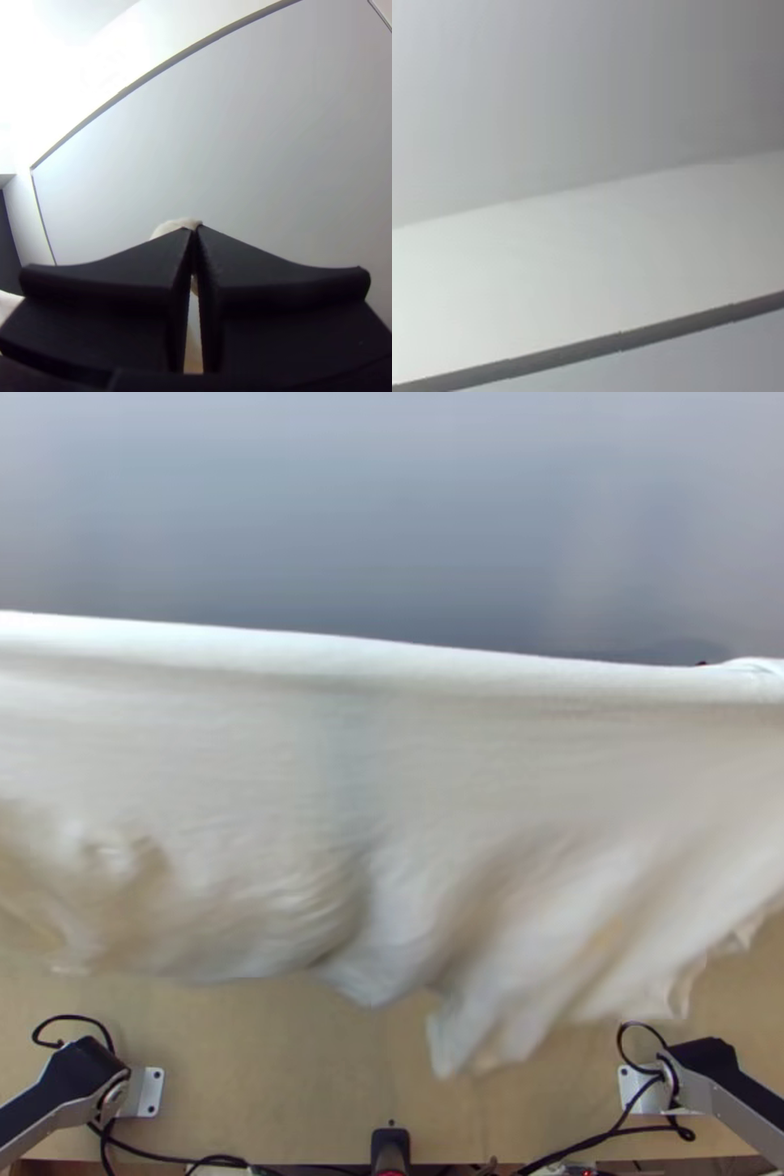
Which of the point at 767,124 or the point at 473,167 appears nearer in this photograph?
the point at 473,167

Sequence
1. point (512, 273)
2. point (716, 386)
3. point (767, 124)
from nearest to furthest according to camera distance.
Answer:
point (716, 386), point (512, 273), point (767, 124)

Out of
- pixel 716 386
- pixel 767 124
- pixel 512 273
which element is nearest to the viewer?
pixel 716 386

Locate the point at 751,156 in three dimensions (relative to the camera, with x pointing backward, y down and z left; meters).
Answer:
(-1.381, -0.101, -0.386)

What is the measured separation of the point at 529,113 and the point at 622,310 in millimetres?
412

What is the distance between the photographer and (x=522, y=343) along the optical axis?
96.5cm

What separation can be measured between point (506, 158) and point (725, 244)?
1.501 ft

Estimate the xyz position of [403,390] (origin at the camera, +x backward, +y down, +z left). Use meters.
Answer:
(-0.886, 0.308, 0.287)

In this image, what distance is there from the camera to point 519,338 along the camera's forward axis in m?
0.972

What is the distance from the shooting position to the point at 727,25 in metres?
1.185

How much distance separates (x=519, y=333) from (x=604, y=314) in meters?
0.151

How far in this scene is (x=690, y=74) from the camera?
122.1 cm

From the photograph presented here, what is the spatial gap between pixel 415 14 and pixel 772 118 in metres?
0.807

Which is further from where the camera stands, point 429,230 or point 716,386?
point 429,230

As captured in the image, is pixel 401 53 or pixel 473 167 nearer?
pixel 401 53

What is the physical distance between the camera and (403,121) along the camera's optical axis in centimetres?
107.8

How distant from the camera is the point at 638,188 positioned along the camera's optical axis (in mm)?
1276

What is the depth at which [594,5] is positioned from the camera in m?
1.079

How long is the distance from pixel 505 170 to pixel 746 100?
1.815 ft

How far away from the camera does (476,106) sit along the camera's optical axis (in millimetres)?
1109

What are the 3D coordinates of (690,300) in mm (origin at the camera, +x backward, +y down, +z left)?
(-1043, 174, -183)

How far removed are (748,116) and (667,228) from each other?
34.9cm

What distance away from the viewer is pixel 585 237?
1162mm
